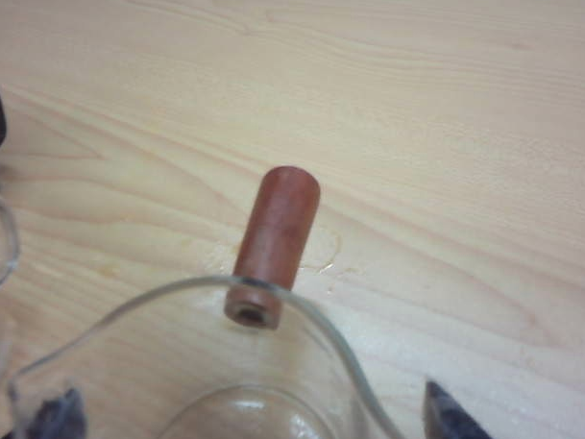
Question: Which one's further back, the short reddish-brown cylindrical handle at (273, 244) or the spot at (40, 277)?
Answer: The spot at (40, 277)

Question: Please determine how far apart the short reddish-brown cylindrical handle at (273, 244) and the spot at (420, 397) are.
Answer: Roughly 6.4 cm

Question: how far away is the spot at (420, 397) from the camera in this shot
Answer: Roughly 12.7 cm

